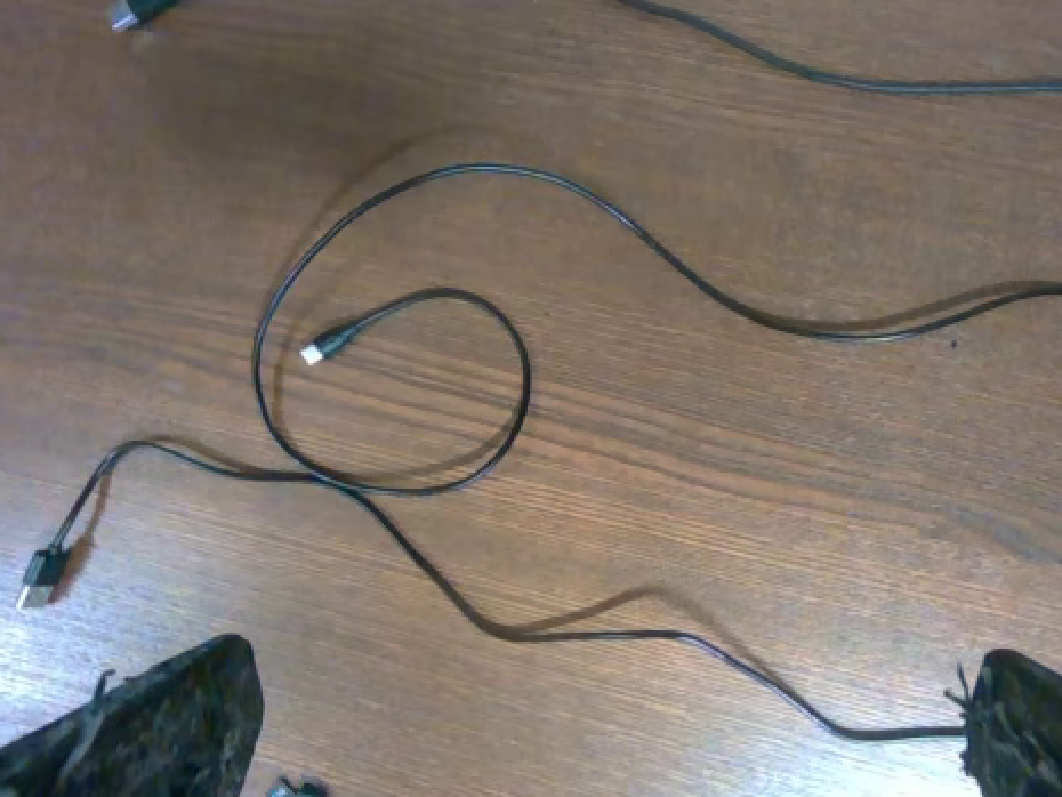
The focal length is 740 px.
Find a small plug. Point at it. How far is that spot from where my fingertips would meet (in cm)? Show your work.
Where the fingertips would meet: at (620, 681), depth ≈ 9.5 cm
Small plug: at (46, 562), depth ≈ 35.9 cm
Forward = object depth - fingertip depth = 35.9 - 9.5 = 26.4 cm
Right of the fingertips ≈ -28.0 cm
Down from the fingertips ≈ 4.0 cm
Total distance = √(forward² + right² + down²) = √(26.4² + (-28.0)² + 4.0²) = 38.7 cm
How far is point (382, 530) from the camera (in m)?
0.353
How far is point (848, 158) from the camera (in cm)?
35.4
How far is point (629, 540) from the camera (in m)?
0.344
